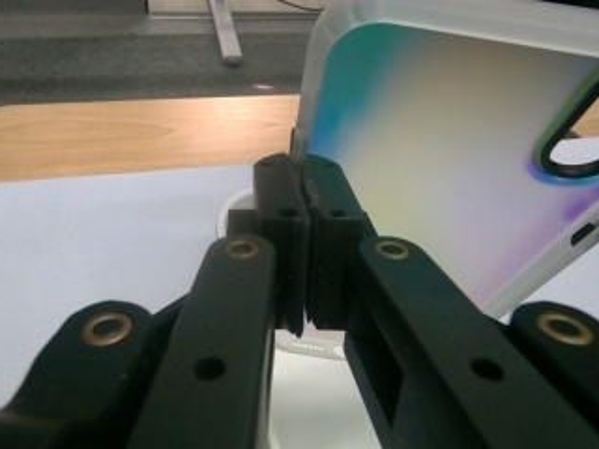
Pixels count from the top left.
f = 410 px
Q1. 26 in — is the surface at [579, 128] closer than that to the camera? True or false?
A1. true

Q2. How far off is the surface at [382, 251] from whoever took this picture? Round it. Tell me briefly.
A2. Close to 3 in.

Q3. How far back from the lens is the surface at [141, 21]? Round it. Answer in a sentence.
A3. It's about 55 in away.

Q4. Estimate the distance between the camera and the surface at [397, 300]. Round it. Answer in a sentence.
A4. It's about 3 in away.

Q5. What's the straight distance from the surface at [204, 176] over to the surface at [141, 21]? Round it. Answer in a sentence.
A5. I'd say 55 in.

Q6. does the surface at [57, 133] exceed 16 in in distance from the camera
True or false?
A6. false

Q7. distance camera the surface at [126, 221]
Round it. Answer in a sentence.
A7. It's roughly 10 in from the lens.

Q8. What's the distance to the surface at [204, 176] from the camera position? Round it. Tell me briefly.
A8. 11 in from the camera.

